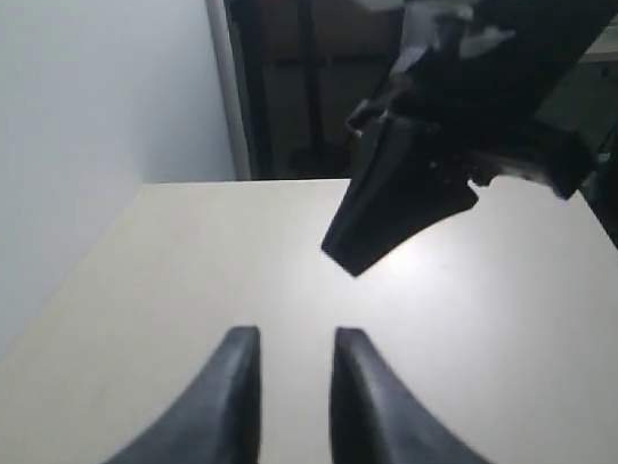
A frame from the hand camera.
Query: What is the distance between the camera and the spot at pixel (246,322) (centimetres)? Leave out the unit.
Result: 63.3
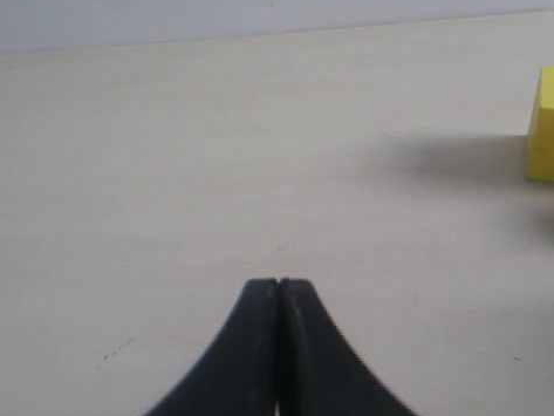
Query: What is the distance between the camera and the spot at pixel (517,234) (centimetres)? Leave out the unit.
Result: 37.1
